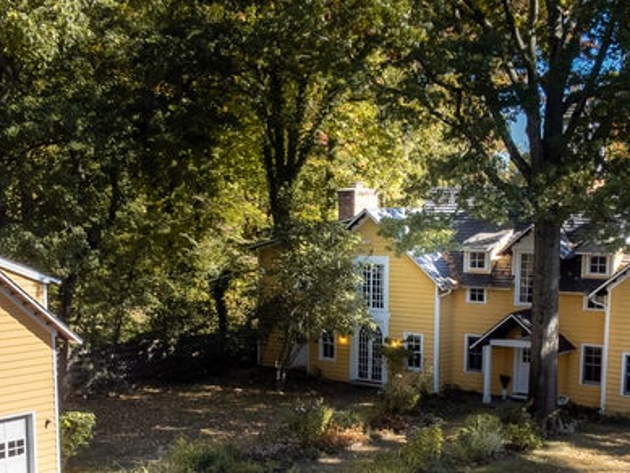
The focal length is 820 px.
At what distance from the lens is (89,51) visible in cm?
2311

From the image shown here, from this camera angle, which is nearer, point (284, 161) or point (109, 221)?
point (109, 221)

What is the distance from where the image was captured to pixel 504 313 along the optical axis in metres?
26.9

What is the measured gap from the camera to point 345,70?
851 inches

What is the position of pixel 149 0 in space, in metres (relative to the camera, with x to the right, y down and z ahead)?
(-4.74, -6.72, 23.73)

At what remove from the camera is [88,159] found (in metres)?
23.4

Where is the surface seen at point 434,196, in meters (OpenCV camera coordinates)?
(3.23, -1.06, 22.37)

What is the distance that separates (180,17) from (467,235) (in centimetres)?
1163

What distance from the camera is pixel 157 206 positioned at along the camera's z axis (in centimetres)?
2583

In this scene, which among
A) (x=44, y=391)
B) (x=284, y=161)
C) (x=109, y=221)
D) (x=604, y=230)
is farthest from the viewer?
(x=284, y=161)

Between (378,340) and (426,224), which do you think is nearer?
(426,224)

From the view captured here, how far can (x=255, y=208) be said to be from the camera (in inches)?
1237

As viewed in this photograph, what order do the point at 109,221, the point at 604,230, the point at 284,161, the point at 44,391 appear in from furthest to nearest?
1. the point at 284,161
2. the point at 109,221
3. the point at 604,230
4. the point at 44,391

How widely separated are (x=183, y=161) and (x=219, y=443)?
8.89 meters

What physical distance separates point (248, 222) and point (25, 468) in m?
16.6

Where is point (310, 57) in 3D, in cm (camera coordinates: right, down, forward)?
(-15, -517, 2408)

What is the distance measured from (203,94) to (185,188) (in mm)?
3070

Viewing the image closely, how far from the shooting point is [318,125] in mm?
29060

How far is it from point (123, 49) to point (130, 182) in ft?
13.3

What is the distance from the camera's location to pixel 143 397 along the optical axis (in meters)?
26.9

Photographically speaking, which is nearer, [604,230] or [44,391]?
[44,391]

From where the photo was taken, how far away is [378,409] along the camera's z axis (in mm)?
24149

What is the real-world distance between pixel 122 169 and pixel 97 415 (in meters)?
7.37
